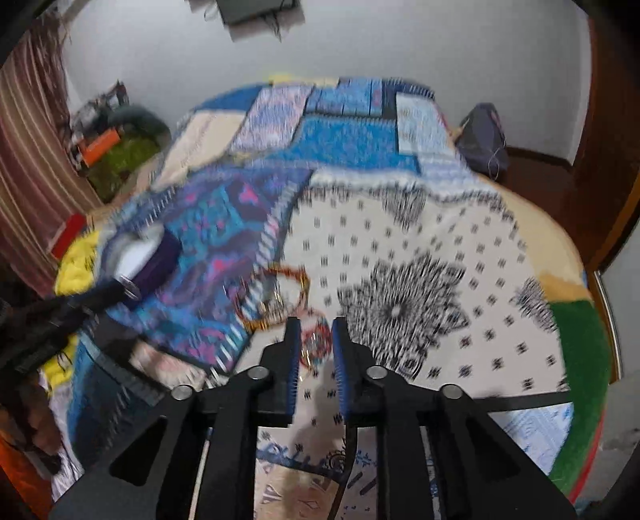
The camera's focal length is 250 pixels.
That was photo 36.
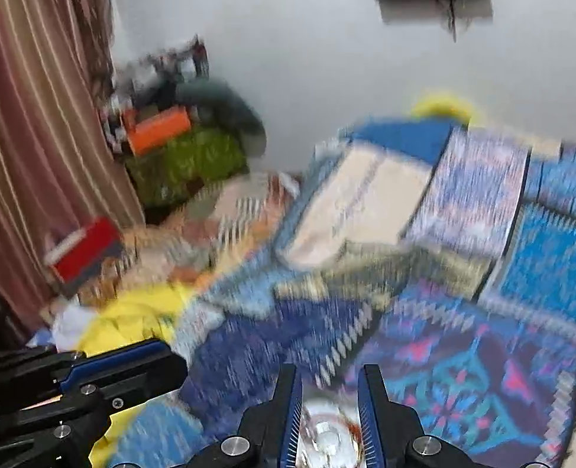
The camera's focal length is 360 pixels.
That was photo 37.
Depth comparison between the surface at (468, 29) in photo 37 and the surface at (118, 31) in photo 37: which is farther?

surface at (118, 31) in photo 37

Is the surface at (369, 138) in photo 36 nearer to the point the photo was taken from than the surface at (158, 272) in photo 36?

no

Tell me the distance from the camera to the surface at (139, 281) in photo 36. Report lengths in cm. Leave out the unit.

20.0

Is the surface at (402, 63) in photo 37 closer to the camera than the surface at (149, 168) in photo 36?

no

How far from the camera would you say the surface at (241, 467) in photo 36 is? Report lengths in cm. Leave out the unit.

4.1

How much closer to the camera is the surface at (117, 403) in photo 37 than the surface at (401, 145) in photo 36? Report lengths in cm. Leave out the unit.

27.2

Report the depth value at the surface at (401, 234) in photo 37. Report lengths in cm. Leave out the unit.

54.8

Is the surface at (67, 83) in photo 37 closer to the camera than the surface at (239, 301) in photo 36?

no

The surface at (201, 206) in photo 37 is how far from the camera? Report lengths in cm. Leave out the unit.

117.9

